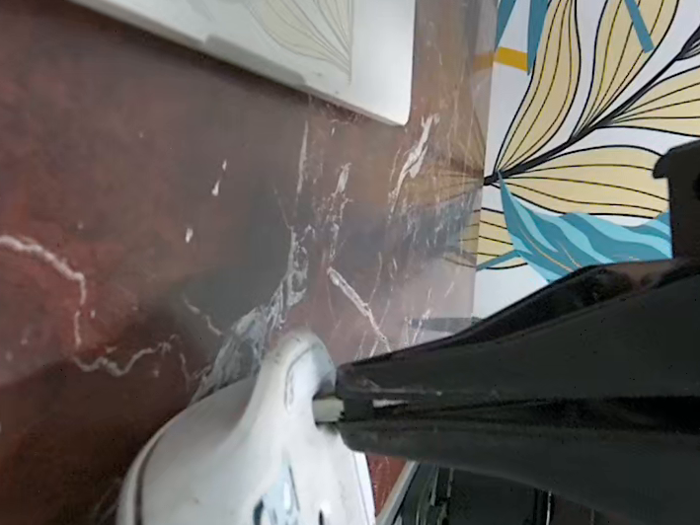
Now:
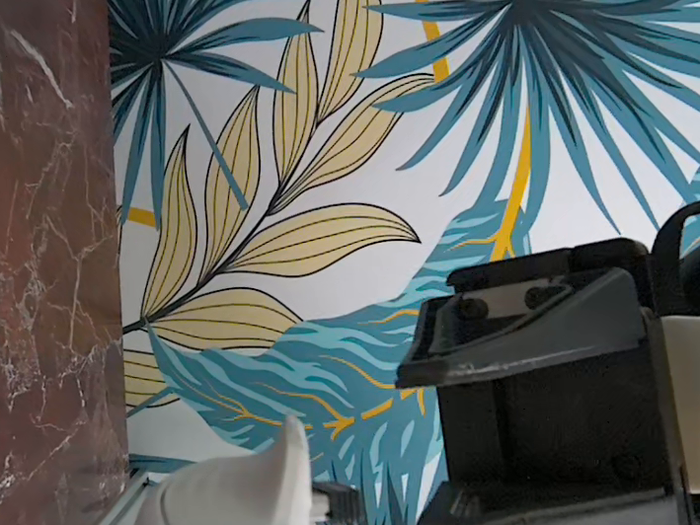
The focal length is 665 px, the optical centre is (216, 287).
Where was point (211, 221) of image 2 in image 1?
[600, 65]
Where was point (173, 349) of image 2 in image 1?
[527, 210]
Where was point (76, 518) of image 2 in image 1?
hidden
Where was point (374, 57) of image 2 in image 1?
out of view
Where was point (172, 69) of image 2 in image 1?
out of view
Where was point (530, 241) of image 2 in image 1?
out of view
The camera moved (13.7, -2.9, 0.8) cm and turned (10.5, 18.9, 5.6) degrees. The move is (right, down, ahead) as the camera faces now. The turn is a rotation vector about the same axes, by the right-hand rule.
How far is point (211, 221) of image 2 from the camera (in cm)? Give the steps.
In image 1: (600, 65)
Lens distortion: small, but non-square pixels can throw off triangulation
Depth by eye ≈ 78.6 cm
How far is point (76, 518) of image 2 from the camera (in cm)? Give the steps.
In image 1: hidden, so can't triangulate
Depth by eye ≈ 57.1 cm
